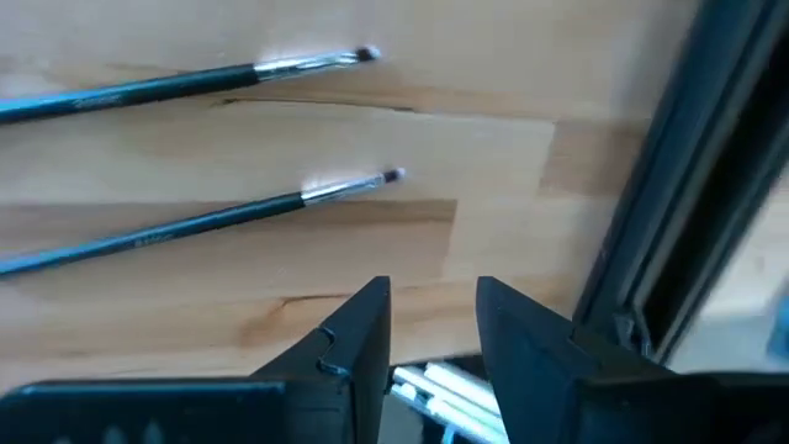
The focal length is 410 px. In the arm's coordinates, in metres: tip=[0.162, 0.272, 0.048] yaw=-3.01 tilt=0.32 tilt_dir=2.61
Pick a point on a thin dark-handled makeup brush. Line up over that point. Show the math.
Thin dark-handled makeup brush: at (289, 202)
Spot straight below the gripper: (389, 187)
Offset right in the image ~ -0.040 m
Offset up in the image ~ -0.001 m
Image right, in the arm's axes = (cos(yaw), sin(yaw)) = (cos(-3.01), sin(-3.01)) = (-0.991, -0.131)
Image up, in the arm's axes = (-sin(yaw), cos(yaw)) = (0.131, -0.991)
Move = offset right * image right + offset up * image up = -0.040 * (-0.991, -0.131) + (-0.001) * (0.131, -0.991) = (0.040, 0.006) m
New position = tip + move = (0.162, 0.272) + (0.040, 0.006) = (0.202, 0.278) m
Distance to move = sqrt(0.040**2 + 0.006**2) = 0.040 m
Lined up before moving (within 0.02 m)? 0.040 >= 0.02, so no
